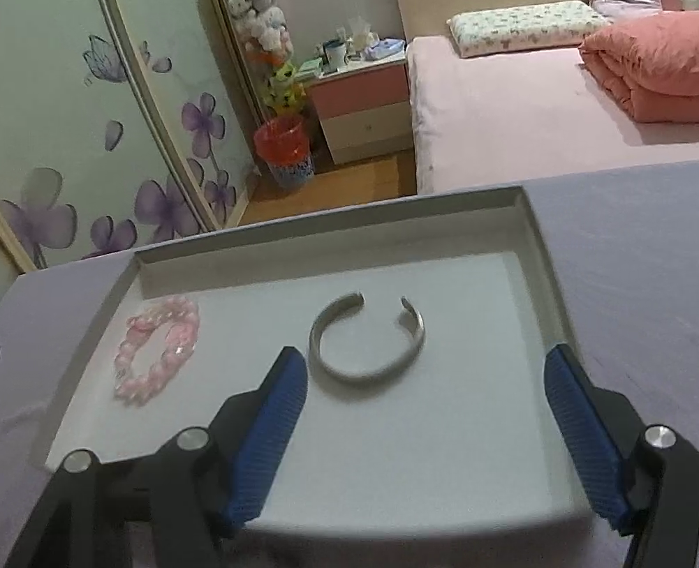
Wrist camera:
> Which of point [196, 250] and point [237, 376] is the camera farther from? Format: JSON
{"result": "point [196, 250]"}
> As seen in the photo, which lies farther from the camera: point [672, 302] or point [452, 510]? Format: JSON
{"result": "point [672, 302]"}
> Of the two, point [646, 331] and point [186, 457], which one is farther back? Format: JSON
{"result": "point [646, 331]"}
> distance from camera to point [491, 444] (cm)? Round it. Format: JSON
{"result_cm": 18}
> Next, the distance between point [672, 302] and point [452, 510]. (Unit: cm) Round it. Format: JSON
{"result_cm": 17}
